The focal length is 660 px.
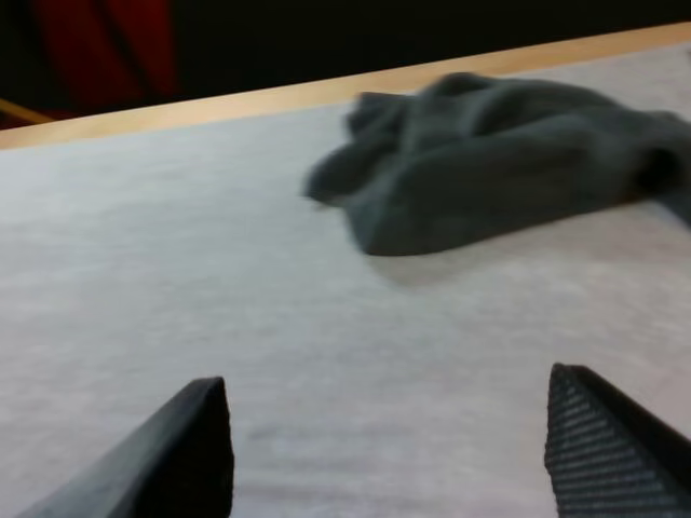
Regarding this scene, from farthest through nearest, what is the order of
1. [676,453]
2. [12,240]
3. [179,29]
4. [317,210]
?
[179,29], [12,240], [317,210], [676,453]

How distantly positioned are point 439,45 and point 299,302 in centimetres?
47.5

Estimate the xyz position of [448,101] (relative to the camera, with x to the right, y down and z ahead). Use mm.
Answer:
(94, -166, 652)

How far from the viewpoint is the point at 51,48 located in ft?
4.207

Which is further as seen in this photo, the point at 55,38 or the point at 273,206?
the point at 55,38

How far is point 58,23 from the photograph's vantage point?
1.238 meters

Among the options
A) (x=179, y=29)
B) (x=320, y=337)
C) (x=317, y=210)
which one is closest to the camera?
(x=320, y=337)

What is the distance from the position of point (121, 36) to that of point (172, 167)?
0.645 m

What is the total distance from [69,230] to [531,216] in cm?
47.5

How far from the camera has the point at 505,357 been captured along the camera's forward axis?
456 mm

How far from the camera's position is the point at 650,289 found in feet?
1.519

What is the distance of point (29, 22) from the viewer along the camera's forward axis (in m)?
1.246

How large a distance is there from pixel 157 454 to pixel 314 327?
1.433 feet

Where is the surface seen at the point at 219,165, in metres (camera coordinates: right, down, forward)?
(-0.144, -0.112, 0.711)

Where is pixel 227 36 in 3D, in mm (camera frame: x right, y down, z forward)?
(-217, -402, 1140)

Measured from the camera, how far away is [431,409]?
443mm

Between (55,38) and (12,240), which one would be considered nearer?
(12,240)

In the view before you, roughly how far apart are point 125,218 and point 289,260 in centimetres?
21.7

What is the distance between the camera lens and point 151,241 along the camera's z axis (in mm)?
652

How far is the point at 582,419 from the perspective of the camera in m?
0.102

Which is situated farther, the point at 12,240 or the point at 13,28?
the point at 13,28

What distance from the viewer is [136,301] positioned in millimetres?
597

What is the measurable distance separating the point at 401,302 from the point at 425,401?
0.093m
